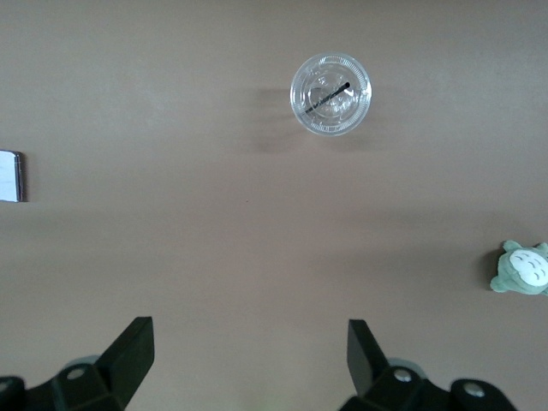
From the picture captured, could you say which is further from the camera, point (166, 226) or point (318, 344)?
point (318, 344)

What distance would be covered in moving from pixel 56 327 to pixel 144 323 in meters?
0.626

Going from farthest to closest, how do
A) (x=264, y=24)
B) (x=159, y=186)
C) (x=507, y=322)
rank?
(x=507, y=322), (x=159, y=186), (x=264, y=24)

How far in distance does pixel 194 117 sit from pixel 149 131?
80mm

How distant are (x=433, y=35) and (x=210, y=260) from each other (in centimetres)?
52.1

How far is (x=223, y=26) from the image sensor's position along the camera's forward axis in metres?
0.517

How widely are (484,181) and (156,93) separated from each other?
566mm

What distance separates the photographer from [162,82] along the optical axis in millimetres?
535

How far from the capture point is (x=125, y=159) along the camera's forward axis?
1.836ft

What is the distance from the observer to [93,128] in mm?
551

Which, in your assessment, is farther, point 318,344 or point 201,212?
point 318,344

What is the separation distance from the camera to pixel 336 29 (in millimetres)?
515

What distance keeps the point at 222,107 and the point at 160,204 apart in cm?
19.6

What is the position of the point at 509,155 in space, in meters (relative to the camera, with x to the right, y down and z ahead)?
(0.389, -0.086, 0.548)

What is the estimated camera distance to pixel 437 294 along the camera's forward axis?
598 mm

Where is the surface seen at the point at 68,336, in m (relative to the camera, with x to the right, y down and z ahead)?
(-0.397, 0.246, 0.625)

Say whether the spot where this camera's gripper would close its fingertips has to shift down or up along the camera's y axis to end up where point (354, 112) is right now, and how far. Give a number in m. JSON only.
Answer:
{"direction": "up", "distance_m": 0.175}

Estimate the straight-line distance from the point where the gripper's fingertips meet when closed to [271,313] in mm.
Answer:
467

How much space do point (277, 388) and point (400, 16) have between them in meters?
0.689

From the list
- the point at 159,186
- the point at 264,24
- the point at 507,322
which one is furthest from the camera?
the point at 507,322

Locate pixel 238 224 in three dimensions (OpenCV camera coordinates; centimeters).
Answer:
(-6.6, 3.1, 57.8)

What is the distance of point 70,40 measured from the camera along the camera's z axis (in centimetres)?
52.5

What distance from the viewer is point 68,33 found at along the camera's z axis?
523 millimetres

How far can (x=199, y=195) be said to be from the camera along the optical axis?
569mm

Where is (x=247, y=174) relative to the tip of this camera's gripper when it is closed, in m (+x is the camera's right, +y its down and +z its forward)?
(-0.038, -0.115, 0.398)

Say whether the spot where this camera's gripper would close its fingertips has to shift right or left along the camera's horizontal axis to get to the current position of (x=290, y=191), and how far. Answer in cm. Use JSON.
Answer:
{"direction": "right", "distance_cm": 3.6}

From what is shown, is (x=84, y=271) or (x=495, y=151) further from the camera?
(x=84, y=271)
